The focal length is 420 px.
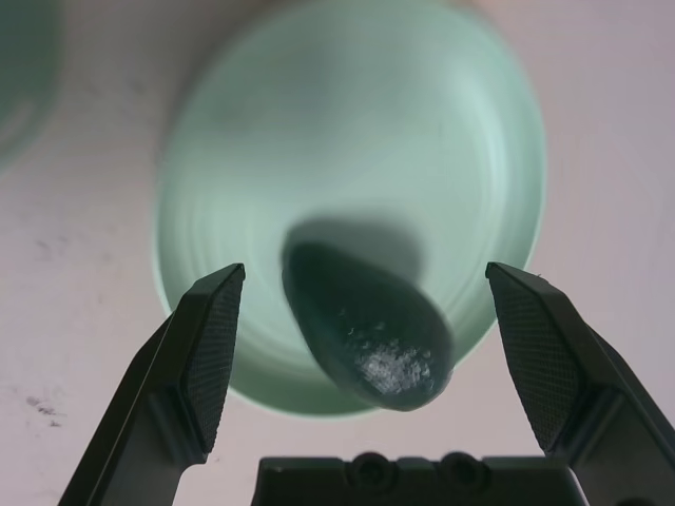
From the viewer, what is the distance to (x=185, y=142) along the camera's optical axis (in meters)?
0.166

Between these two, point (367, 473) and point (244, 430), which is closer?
point (367, 473)

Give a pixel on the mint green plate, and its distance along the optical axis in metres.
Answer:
(348, 117), 0.187 metres

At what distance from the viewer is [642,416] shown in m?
0.071

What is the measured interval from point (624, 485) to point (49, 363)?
0.203 m

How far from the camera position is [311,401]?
0.745 feet

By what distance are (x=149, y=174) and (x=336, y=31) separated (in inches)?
3.74

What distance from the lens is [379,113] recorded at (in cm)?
19.2

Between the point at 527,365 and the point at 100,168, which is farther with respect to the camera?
the point at 100,168

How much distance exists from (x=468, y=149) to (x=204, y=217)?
139mm

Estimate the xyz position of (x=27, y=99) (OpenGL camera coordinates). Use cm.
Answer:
(-10.5, 5.3, -14.2)

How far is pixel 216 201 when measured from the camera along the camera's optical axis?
7.01 inches

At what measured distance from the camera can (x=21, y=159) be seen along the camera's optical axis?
0.148 metres

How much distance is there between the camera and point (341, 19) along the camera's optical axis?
16.3cm

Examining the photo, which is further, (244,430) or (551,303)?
(244,430)

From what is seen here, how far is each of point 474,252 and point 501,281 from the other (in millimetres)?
130

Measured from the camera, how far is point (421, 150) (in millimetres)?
208

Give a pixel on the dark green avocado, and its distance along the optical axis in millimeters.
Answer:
(363, 328), 166 millimeters

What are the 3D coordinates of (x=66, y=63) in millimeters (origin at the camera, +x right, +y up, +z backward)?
(-92, 66, -143)
